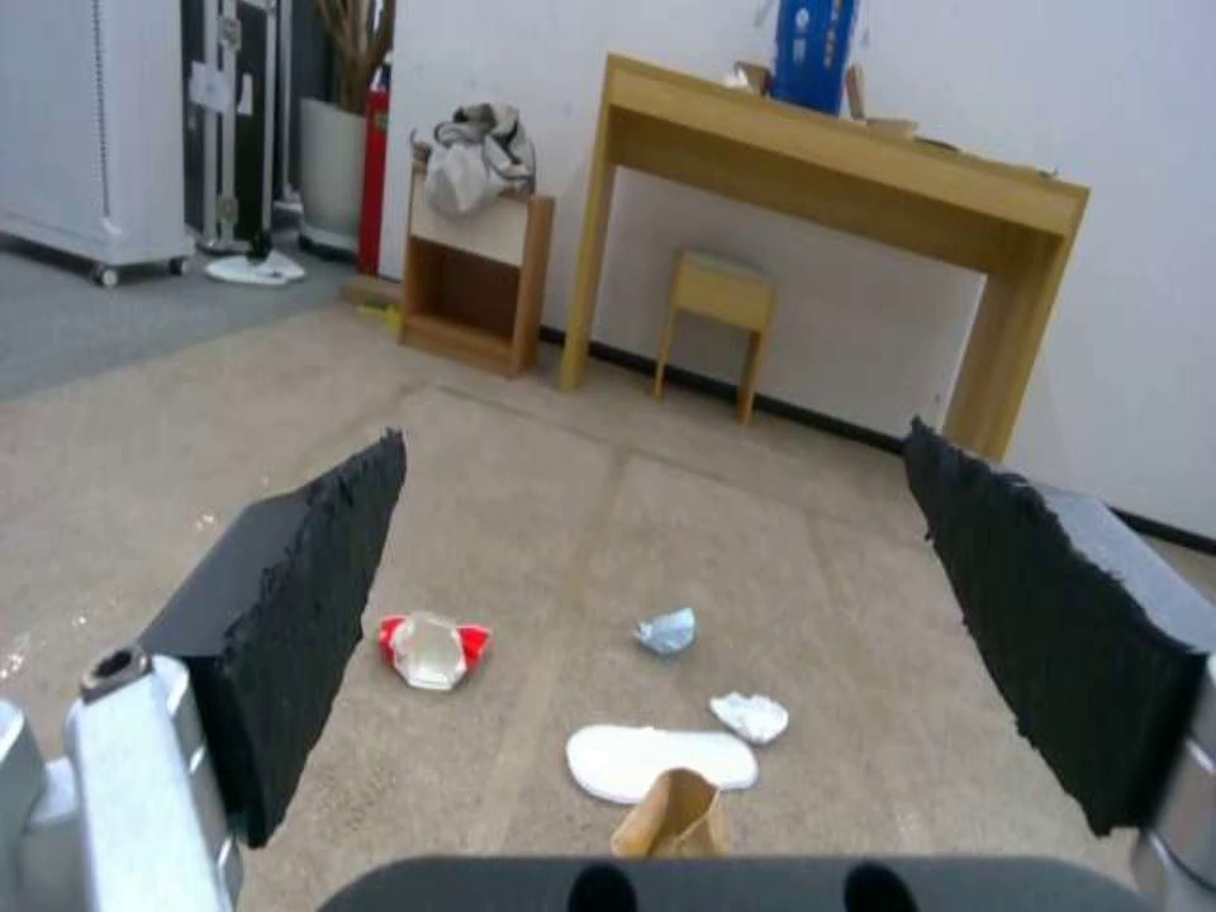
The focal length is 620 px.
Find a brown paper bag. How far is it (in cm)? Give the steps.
Position in the image: (678, 821)
Opposite edges: (628, 813), (723, 813)
Size in the image = 723 - 628 = 95 px
Real size ≈ 11.2 cm
Depth = focal length × real size / size in the image = 620 × 11.2 / 95 = 73.1 cm
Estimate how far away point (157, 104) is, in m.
1.92
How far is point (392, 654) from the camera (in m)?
0.89
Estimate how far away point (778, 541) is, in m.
1.51
